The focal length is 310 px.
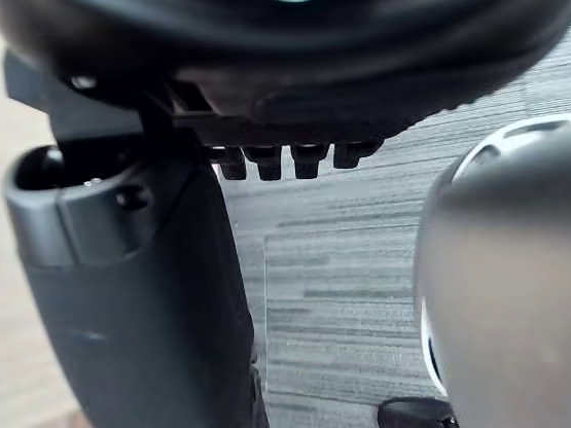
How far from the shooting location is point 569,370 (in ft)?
0.29

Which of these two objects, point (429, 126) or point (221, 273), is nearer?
point (221, 273)

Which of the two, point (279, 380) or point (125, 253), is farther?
point (279, 380)

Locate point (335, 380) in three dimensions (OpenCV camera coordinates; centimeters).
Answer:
(9.5, 31.3, 58.2)

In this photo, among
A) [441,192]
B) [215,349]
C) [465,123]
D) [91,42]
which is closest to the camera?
[91,42]

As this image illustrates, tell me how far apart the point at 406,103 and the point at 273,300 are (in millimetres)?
618

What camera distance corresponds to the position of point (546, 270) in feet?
0.24

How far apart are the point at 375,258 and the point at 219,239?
1.834 ft

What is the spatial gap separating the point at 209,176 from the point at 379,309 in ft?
1.88

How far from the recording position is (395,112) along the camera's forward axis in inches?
2.39

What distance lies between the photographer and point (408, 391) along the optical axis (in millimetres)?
543

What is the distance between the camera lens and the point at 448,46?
1.73 inches

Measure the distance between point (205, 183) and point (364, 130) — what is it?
0.122 feet

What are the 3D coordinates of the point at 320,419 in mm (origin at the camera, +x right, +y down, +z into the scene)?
(66, 388, 582)

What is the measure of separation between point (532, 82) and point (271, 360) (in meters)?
0.69

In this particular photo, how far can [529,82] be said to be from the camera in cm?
53.3

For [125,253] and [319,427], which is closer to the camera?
[125,253]

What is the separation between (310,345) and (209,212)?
60.6 centimetres

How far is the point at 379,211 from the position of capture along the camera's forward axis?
594 millimetres

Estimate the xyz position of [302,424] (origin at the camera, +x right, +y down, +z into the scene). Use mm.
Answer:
(34, 404, 591)

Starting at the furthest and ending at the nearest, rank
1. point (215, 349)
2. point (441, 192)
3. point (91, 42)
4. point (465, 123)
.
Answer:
point (465, 123) → point (441, 192) → point (215, 349) → point (91, 42)

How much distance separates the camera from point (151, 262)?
0.05 m

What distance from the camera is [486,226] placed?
0.09 meters
